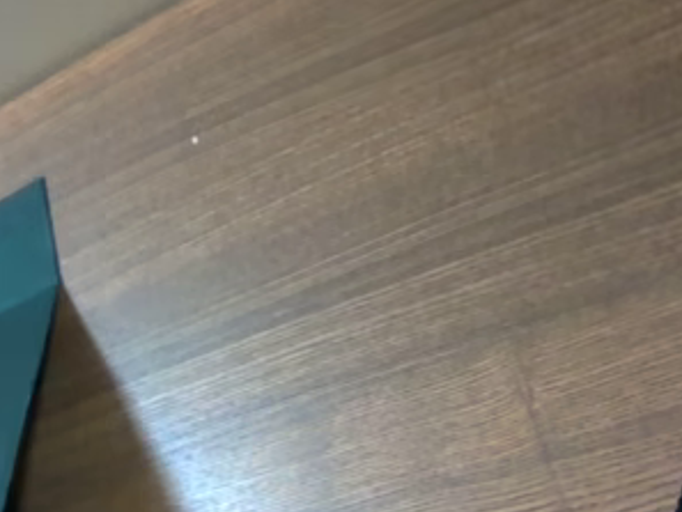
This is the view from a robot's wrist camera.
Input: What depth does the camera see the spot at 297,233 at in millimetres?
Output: Maybe 404 millimetres.
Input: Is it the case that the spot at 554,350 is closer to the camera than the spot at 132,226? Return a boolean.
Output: true
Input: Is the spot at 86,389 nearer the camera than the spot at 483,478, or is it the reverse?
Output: It's the spot at 483,478.
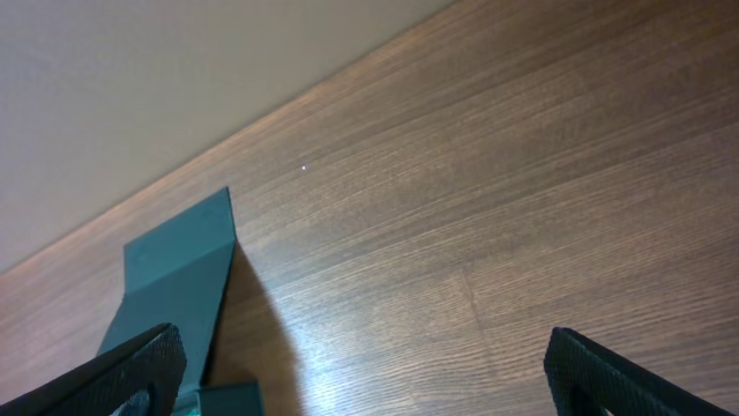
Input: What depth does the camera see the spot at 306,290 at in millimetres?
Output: Maybe 402 millimetres.
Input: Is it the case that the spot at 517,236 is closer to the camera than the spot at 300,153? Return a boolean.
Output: true
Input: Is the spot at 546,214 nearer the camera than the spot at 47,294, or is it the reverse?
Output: It's the spot at 546,214.
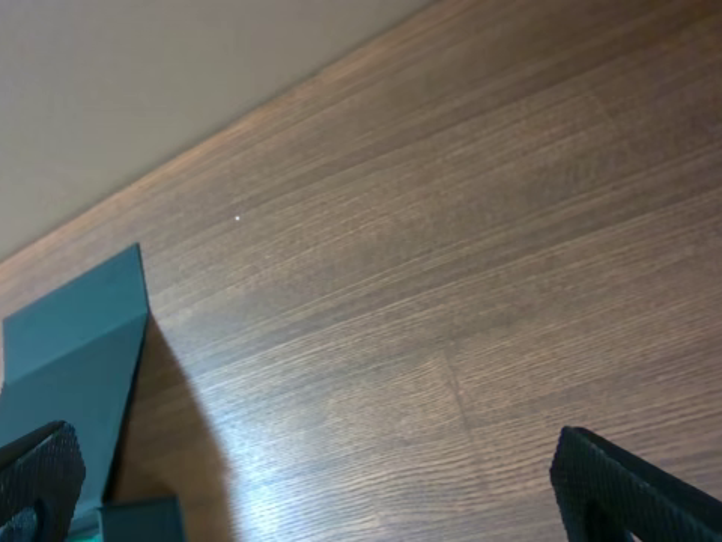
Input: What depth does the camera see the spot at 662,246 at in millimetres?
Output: Maybe 324 millimetres.
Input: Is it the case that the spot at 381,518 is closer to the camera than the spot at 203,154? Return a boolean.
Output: true
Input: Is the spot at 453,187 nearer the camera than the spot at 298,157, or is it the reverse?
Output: It's the spot at 453,187.
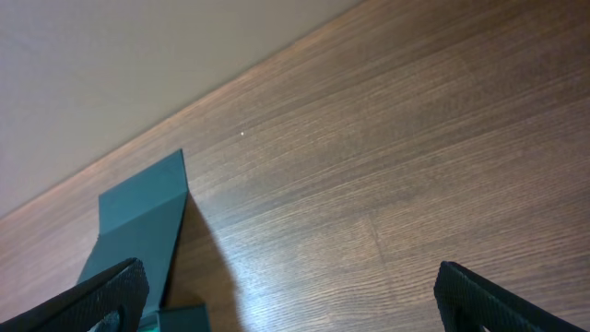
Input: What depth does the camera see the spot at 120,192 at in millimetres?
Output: Maybe 526 millimetres.
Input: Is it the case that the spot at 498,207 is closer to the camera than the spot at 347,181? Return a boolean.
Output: true
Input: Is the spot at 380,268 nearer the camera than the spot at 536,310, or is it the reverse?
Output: It's the spot at 536,310.
